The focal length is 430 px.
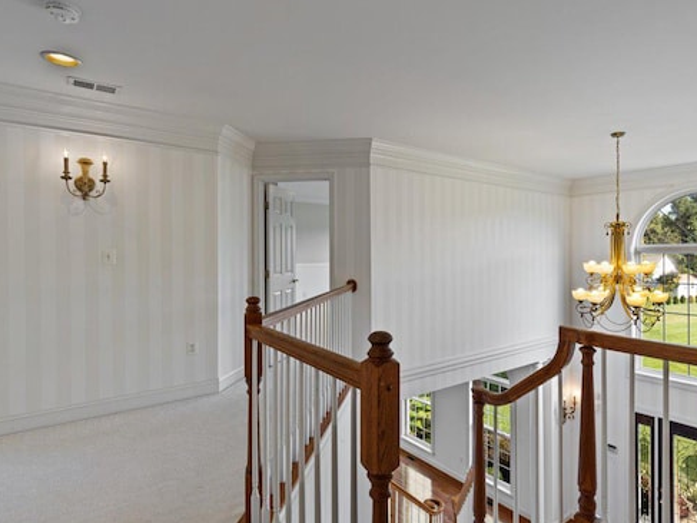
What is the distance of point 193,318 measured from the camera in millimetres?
3721

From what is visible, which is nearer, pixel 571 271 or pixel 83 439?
pixel 83 439

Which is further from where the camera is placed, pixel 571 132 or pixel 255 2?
pixel 571 132

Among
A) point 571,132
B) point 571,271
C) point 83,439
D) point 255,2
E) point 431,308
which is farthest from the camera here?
point 571,271

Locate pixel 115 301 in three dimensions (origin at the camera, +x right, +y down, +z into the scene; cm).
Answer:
(-176, 30, 340)

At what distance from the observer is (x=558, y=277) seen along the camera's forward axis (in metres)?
6.15

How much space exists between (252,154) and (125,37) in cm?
213

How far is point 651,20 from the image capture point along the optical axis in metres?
1.97

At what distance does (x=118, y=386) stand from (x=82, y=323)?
0.54m

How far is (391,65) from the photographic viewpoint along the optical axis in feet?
8.38

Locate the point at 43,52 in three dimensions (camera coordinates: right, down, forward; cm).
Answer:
(-168, -116, 249)

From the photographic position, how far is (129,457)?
104 inches

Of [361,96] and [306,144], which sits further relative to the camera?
[306,144]

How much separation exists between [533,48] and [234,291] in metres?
3.14

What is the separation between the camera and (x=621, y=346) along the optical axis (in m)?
1.48

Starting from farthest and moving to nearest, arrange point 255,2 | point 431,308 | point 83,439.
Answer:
point 431,308
point 83,439
point 255,2

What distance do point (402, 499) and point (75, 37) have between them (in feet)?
19.9

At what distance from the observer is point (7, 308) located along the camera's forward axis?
304cm

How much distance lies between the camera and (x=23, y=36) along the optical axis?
2322 millimetres

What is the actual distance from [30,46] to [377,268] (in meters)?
3.03

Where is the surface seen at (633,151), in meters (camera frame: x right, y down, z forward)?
(3.08, -1.19, 4.38)

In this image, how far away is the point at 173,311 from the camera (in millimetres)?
3631

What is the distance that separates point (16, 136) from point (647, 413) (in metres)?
7.04
